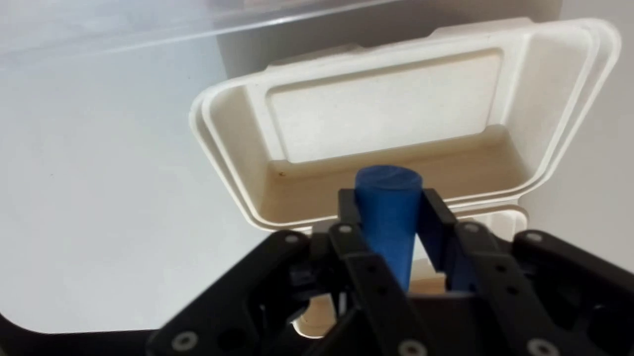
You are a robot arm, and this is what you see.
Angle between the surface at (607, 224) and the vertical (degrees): 90
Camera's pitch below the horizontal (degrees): 57
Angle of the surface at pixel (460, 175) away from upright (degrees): 33
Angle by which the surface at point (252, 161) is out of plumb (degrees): 22
